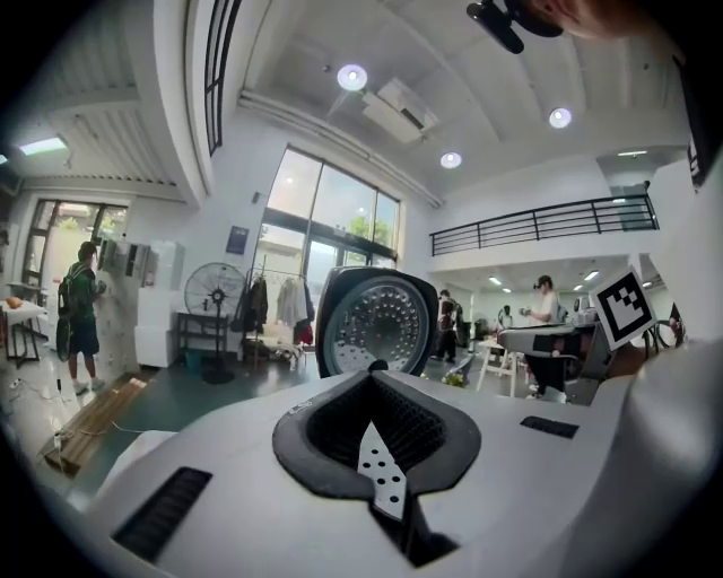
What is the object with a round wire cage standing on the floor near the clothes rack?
A standing fan
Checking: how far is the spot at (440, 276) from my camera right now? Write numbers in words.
five hundred forty-two centimetres
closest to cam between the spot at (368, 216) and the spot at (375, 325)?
the spot at (375, 325)
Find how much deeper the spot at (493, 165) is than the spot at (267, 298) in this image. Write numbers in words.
one hundred nineteen centimetres
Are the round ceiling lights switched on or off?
Switched on
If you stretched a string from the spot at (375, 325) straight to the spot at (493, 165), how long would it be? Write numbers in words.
five hundred ninety-seven centimetres
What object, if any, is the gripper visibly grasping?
No grasped object is visible
